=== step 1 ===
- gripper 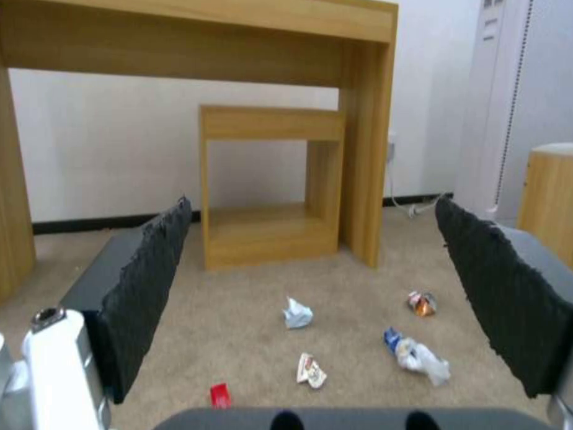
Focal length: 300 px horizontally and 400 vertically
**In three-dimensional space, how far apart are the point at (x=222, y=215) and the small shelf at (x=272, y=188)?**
Around 0.36 metres

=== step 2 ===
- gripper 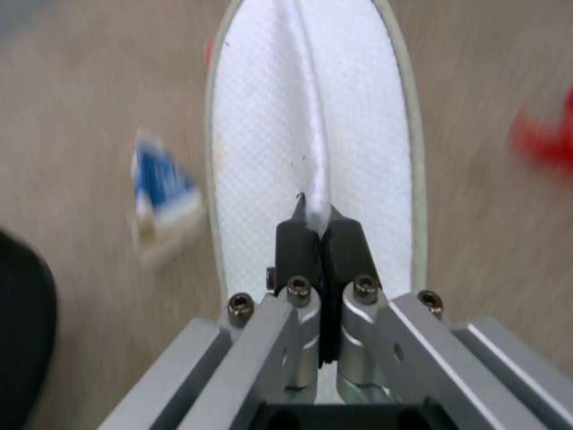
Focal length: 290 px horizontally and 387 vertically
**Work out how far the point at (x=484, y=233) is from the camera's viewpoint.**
Around 0.23 metres

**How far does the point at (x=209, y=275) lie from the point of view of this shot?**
Around 0.26 metres

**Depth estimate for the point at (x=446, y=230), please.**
Around 0.24 metres

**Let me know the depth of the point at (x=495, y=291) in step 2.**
Around 0.21 metres

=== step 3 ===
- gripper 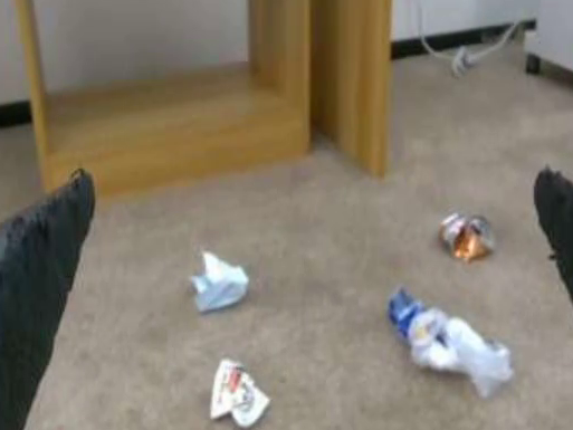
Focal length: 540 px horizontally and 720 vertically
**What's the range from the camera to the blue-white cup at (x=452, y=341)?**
Around 0.69 metres

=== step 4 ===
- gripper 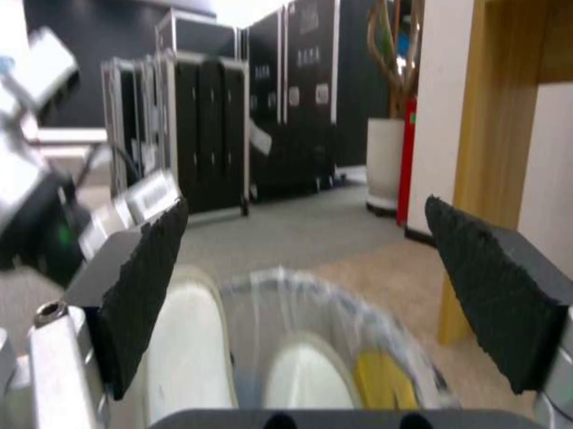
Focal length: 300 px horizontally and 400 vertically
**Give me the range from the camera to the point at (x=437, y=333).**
Around 0.87 metres

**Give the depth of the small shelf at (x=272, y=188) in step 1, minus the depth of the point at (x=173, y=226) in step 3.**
0.68 metres

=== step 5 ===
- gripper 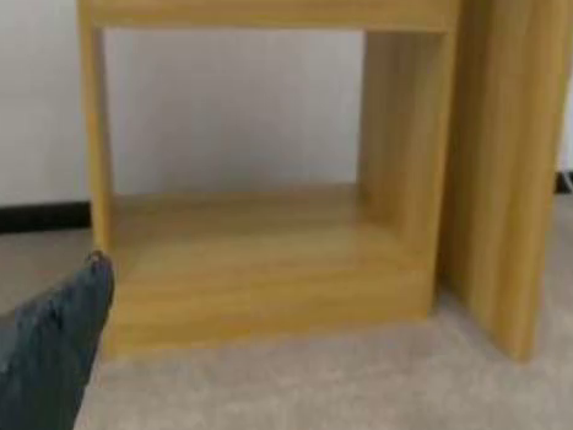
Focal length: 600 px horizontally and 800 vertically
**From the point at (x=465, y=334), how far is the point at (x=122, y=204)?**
Around 0.70 metres

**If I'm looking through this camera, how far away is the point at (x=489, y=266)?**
Around 1.01 metres

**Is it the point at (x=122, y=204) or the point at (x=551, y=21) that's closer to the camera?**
The point at (x=551, y=21)

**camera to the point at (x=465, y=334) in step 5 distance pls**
Around 1.02 metres

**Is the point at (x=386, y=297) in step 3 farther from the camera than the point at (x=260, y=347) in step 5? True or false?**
False

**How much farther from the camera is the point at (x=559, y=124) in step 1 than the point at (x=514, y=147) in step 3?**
0.20 metres

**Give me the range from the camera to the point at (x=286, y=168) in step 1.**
Around 1.69 metres

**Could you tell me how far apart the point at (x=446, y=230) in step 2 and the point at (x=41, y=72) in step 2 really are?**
Around 0.57 metres

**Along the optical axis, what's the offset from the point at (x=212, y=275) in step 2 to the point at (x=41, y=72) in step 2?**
Around 0.17 metres

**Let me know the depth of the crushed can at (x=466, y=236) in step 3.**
Around 0.91 metres

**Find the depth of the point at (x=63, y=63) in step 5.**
Around 1.30 metres

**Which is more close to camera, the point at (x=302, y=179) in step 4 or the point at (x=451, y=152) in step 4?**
The point at (x=451, y=152) in step 4

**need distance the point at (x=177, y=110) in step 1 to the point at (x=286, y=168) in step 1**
Around 0.61 metres

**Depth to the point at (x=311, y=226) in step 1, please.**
Around 1.37 metres

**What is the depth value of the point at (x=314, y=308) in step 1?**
Around 0.99 metres

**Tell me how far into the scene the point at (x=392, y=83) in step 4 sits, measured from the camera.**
Around 1.98 metres

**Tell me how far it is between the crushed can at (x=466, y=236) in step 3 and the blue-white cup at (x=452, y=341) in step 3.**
Around 0.26 metres

